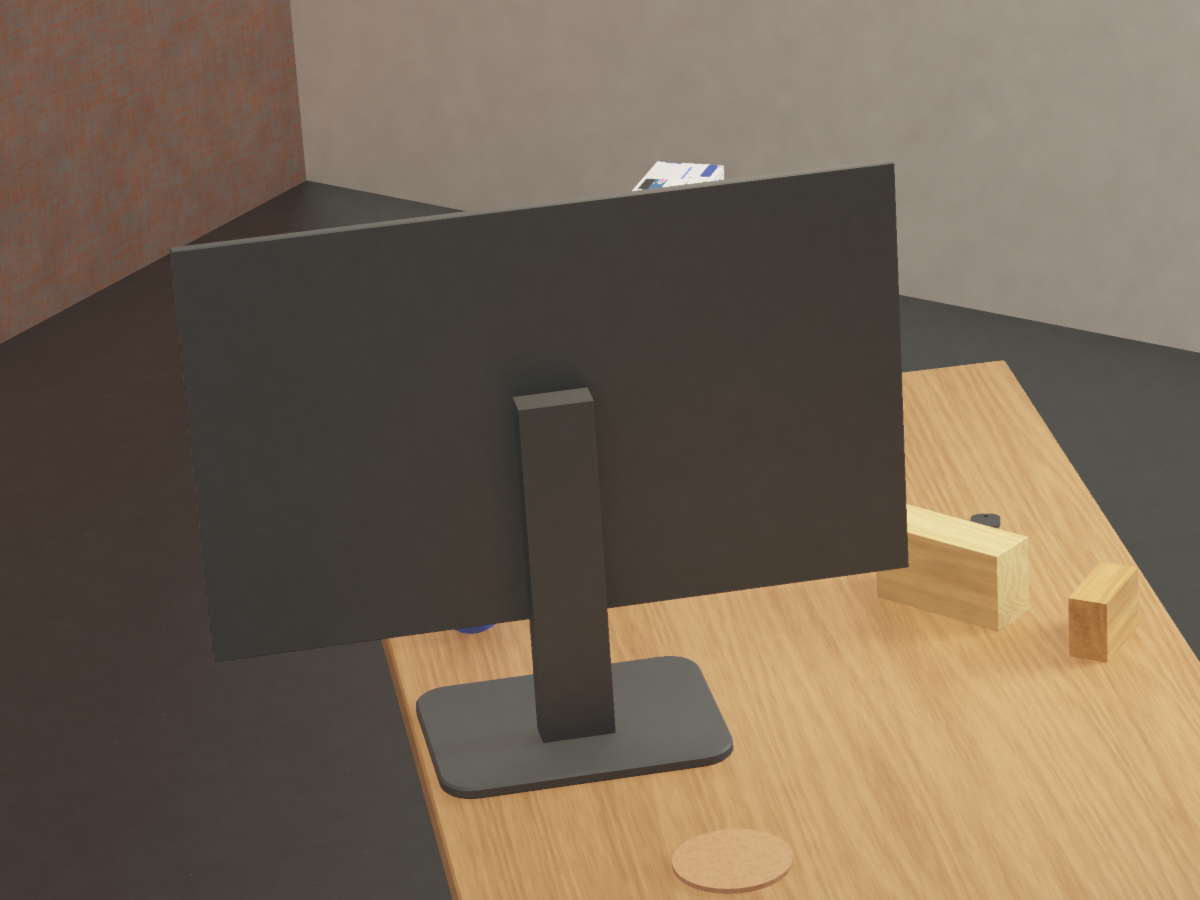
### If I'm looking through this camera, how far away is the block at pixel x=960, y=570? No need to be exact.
Approx. 3.5 m

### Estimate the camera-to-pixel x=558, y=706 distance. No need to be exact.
Approx. 3.3 m

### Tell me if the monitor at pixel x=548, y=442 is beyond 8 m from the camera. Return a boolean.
False

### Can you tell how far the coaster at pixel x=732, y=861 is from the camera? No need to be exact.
Approx. 3.2 m

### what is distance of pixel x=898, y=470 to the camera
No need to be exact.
Approx. 3.3 m

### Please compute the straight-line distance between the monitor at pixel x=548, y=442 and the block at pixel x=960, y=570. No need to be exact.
Approx. 0.4 m

